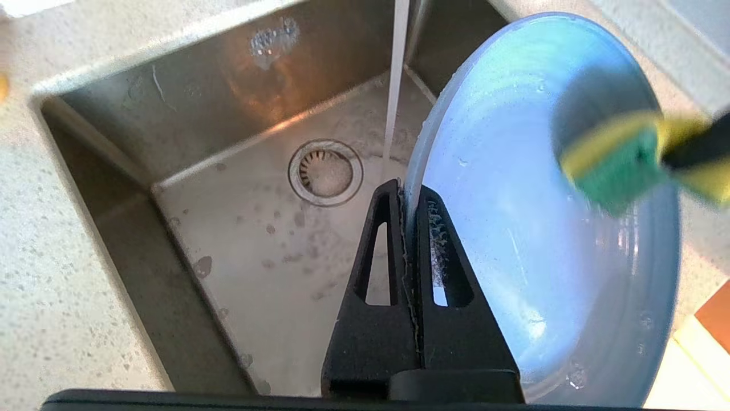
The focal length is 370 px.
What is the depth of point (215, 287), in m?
0.483
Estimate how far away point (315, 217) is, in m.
0.539
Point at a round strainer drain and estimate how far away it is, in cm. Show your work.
Location: (325, 166)
Edges: (288, 173), (362, 173)
Size in the image = 362 − 288 = 74 px
True size ≈ 11.1 cm
Distance from the camera = focal length × true size ÷ size in the image = 370 × 11.1 ÷ 74 = 55.5 cm
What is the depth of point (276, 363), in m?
0.464
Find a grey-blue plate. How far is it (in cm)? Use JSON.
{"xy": [576, 267], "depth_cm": 22.9}
